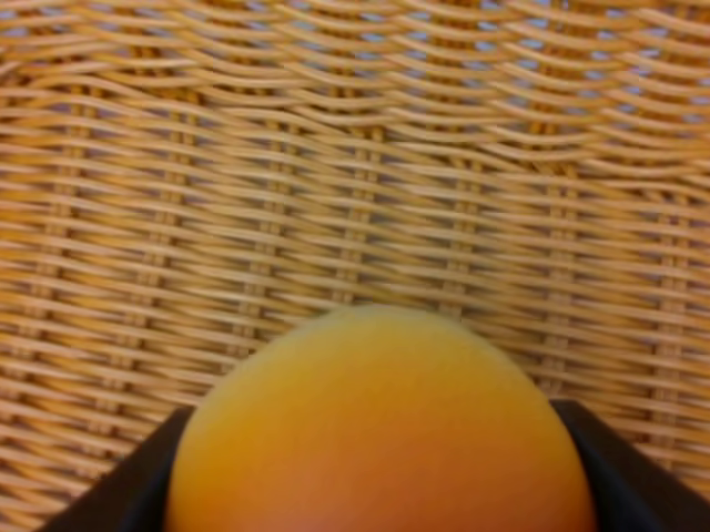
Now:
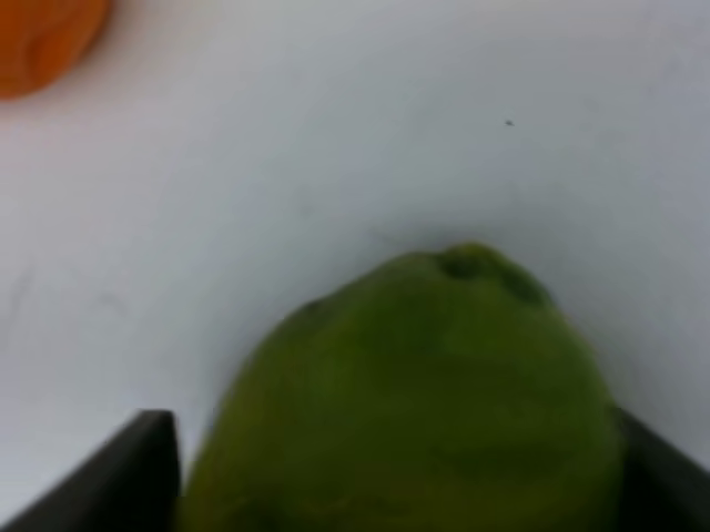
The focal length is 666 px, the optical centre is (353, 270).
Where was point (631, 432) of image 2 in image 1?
on the gripper
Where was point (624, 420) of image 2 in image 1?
on the gripper
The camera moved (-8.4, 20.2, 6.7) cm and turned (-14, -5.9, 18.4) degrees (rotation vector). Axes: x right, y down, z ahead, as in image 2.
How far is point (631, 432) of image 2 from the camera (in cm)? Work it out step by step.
Same point in image 1: it moves with the camera, so can't triangulate
Estimated depth ≈ 11.6 cm
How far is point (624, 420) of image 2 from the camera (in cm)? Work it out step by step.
Same point in image 1: it moves with the camera, so can't triangulate
Estimated depth ≈ 11.9 cm
